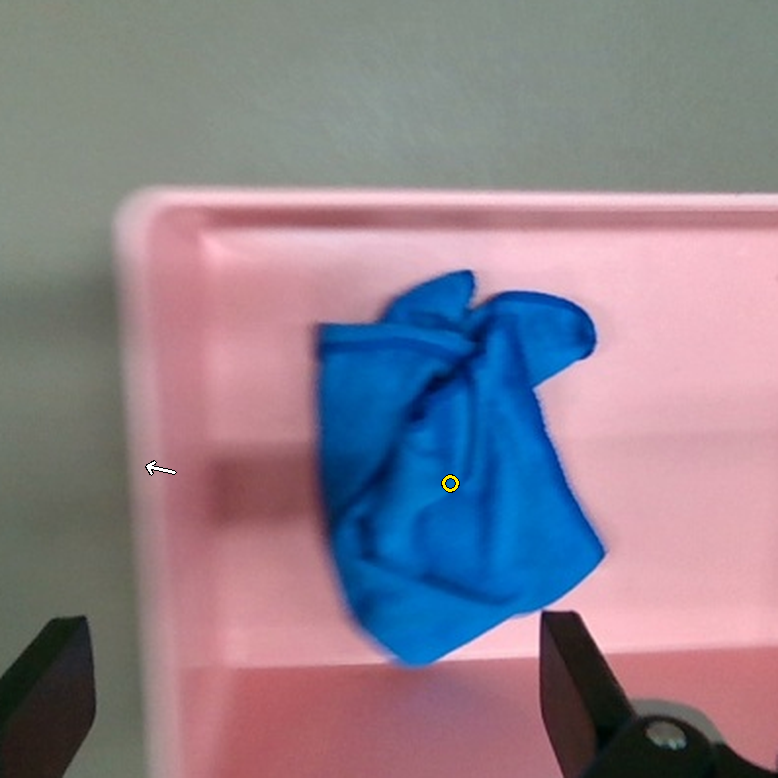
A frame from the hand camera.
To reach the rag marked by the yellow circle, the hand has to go right.
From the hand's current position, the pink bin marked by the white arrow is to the left.
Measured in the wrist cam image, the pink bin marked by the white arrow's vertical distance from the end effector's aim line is 1.1 centimetres up.
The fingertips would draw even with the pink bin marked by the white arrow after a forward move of 9.0 centimetres.
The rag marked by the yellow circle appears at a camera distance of 32.6 centimetres.
